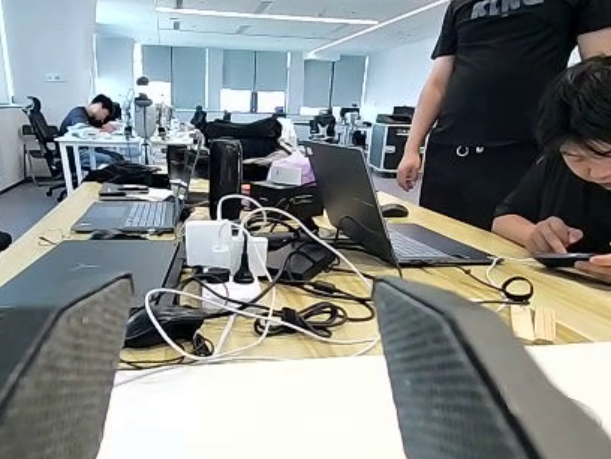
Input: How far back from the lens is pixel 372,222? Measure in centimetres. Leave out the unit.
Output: 95.0
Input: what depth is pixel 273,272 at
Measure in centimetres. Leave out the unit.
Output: 78.5
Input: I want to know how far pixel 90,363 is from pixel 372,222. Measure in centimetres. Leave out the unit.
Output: 89.1
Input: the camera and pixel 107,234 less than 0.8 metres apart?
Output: Nope.
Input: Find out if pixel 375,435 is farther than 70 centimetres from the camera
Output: Nope.
